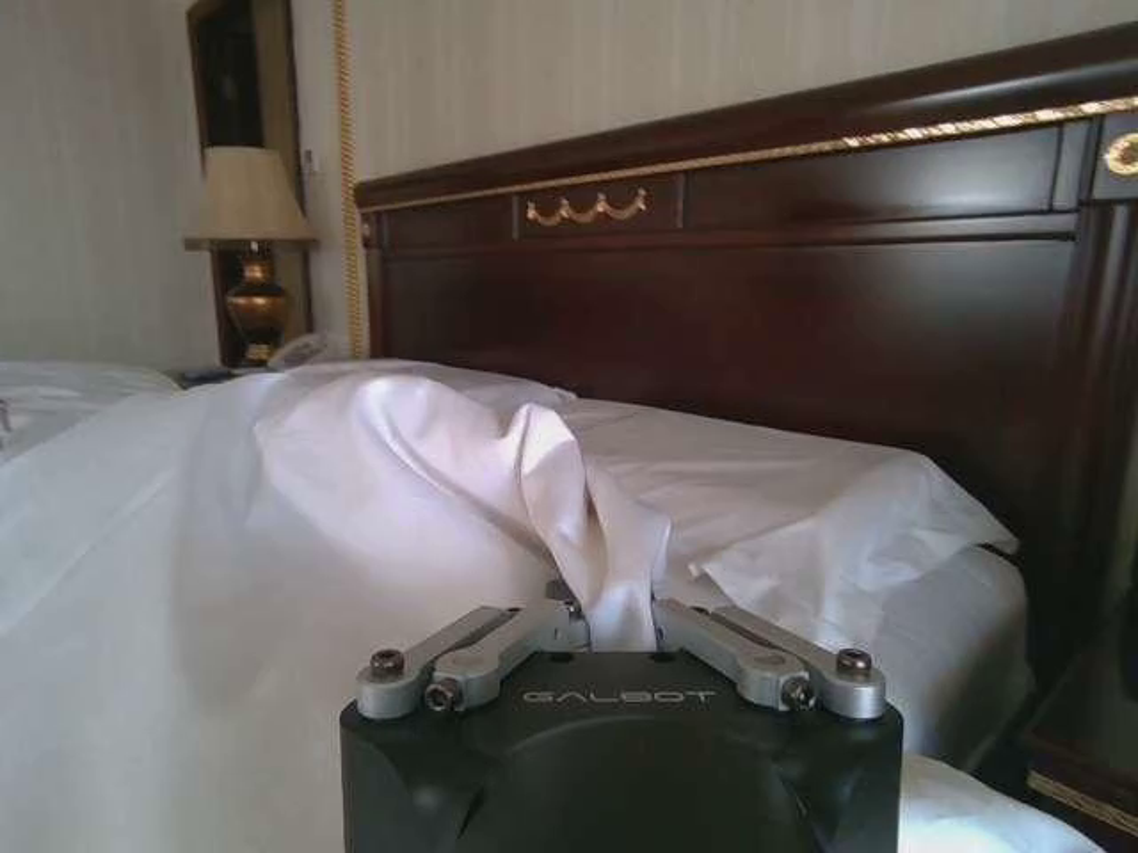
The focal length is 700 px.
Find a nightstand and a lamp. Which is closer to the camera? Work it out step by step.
Nightstand: at (1080, 741), depth ≈ 50.2 cm
Lamp: at (251, 212), depth ≈ 225.4 cm
Comparison: 50.2 < 225.4
Closer: nightstand
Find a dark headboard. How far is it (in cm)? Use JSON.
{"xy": [886, 258], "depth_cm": 102.0}
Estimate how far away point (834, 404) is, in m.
1.118
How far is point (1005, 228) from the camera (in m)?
0.901
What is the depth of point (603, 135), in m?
1.354
